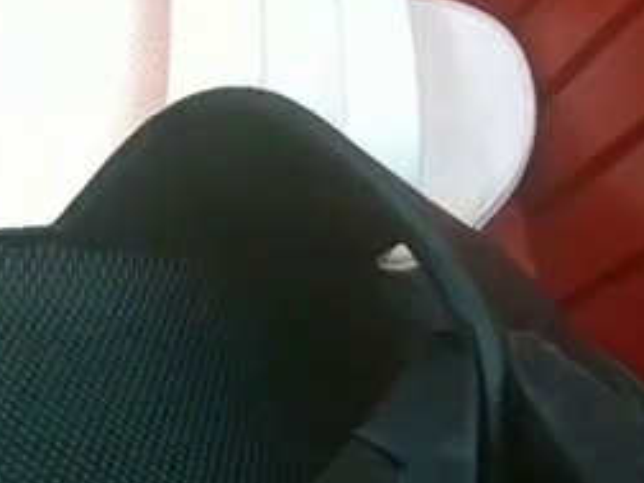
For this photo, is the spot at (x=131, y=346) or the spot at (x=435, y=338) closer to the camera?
The spot at (x=435, y=338).
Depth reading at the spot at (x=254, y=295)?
About 181 mm.
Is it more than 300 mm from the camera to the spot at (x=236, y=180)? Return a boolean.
False
